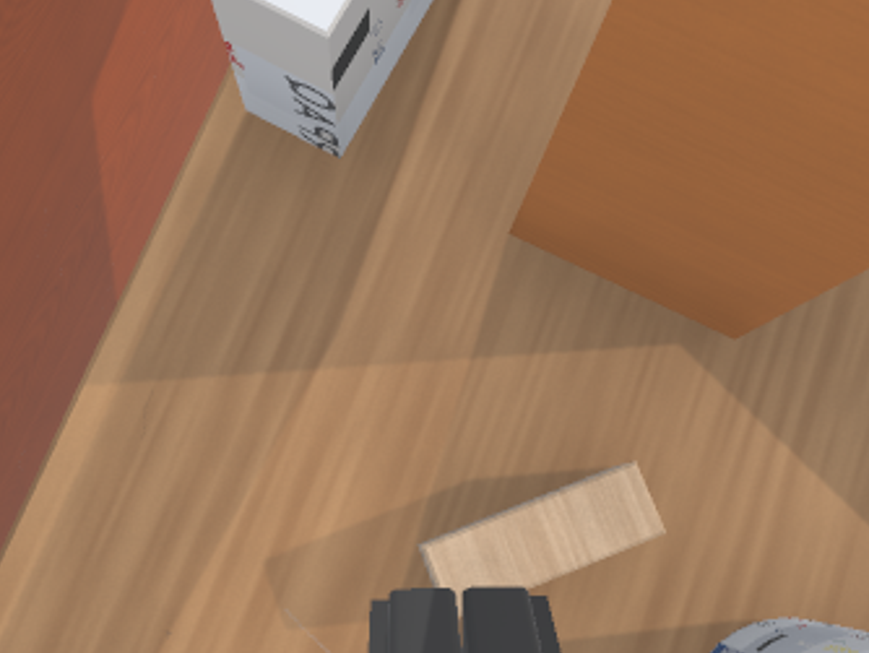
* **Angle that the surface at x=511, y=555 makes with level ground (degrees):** 0°
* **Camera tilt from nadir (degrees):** 12°
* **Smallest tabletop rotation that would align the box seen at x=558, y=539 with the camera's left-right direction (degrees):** 21°
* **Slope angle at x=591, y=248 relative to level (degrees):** 90°
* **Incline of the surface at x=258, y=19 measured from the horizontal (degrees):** 90°
